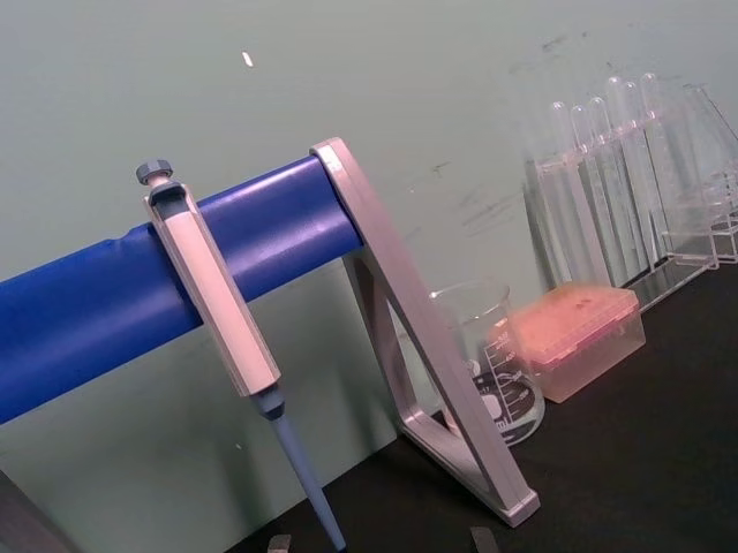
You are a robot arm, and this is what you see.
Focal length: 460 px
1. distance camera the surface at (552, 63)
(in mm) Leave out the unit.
516
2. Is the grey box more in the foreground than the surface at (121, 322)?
grey box not visible
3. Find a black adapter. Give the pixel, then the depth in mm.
black adapter not visible
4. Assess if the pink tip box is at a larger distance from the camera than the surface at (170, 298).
yes
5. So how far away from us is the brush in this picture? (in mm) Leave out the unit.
not in view
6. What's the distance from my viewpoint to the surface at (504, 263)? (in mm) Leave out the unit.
513
